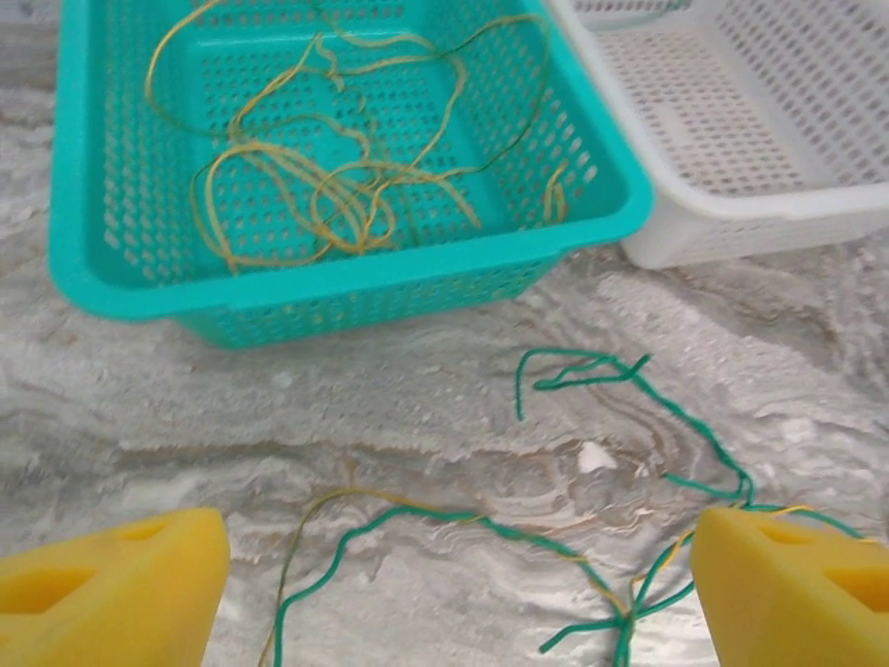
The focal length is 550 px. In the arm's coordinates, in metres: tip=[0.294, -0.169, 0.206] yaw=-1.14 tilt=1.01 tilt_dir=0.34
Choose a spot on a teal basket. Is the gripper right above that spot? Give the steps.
Teal basket: at (131, 257)
Where the gripper would land: (403, 624)
Gap right in the picture ≈ -0.135 m
Gap up in the picture ≈ 0.140 m
Picture right, in the arm's axes = (cos(yaw), sin(yaw)) = (cos(-1.14), sin(-1.14)) = (0.418, -0.909)
Picture up, in the arm's axes = (-sin(yaw), cos(yaw)) = (0.909, 0.418)
Move = gap right × picture right + gap up × picture up = -0.135 × (0.418, -0.909) + 0.140 × (0.909, 0.418) = (0.071, 0.181) m
Goal = tip + move = (0.294, -0.169) + (0.071, 0.181) = (0.365, 0.012) m
Distance to move = √(0.071² + 0.181²) = 0.194 m
Lined up (within 0.02 m)? 0.194 ≥ 0.02, so no
